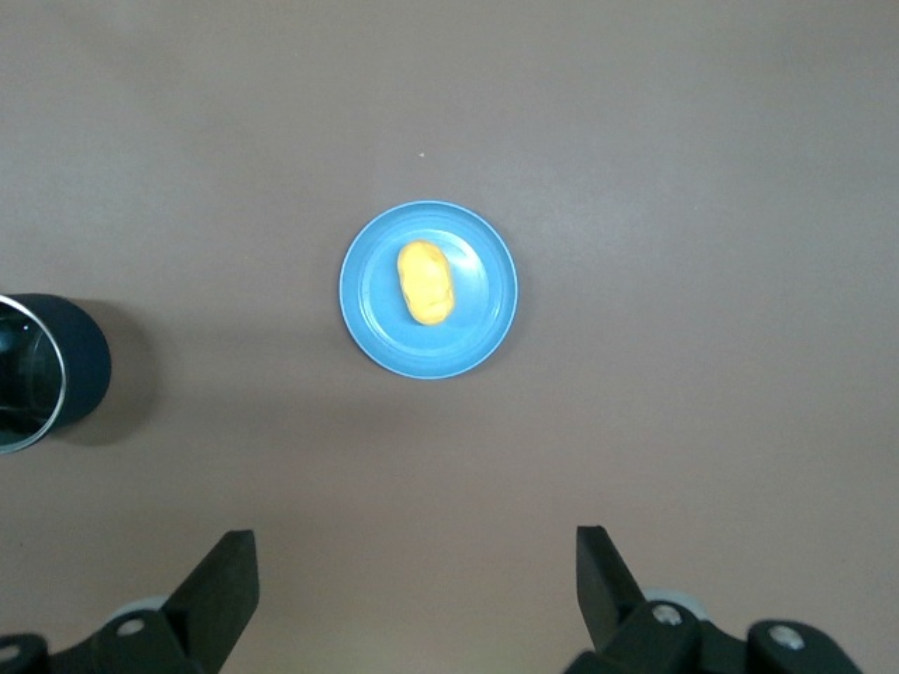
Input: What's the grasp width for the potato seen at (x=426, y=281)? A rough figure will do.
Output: Close to 55 mm.
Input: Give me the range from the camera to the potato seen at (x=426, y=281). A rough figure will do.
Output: Somewhere near 570 mm.
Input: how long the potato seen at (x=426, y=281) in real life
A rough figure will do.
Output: Probably 91 mm.
